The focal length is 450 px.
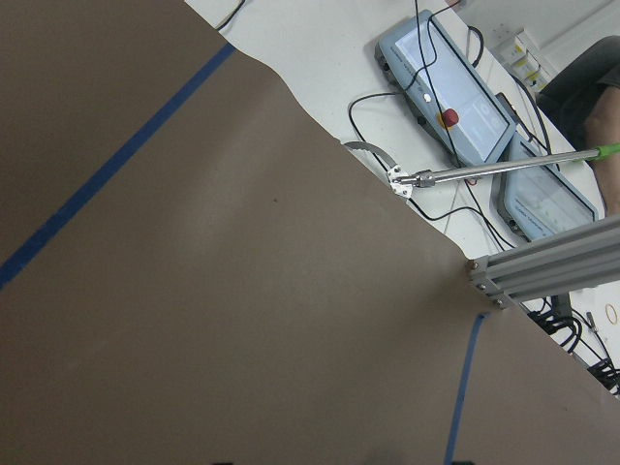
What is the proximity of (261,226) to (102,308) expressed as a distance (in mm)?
146

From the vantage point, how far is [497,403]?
0.495 metres

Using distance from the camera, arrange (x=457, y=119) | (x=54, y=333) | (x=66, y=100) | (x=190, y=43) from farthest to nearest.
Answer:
(x=457, y=119)
(x=190, y=43)
(x=66, y=100)
(x=54, y=333)

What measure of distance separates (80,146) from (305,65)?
413mm

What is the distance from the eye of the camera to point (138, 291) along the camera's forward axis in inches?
12.50

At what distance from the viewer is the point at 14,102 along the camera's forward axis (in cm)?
31.2

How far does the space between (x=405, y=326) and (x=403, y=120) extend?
16.42 inches

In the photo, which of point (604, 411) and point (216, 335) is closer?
point (216, 335)

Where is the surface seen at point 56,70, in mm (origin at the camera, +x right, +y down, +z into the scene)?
(-190, -124, 337)

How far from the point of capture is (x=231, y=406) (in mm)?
328

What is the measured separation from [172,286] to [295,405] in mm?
135

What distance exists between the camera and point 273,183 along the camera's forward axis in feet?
1.372

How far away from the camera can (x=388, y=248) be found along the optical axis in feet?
1.567

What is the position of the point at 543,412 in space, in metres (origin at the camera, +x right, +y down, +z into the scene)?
(0.280, 0.212, 0.538)

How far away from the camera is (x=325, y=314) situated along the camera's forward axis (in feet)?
1.323

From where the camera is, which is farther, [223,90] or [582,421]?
[582,421]

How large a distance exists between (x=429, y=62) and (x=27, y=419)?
77.9 centimetres

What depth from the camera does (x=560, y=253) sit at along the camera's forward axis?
1.478ft

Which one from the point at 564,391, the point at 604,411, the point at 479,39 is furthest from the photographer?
the point at 479,39

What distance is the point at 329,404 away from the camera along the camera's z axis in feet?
1.232

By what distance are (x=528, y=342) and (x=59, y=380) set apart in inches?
20.48

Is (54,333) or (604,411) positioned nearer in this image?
(54,333)

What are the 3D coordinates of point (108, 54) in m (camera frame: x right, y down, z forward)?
(-0.164, -0.147, 0.366)
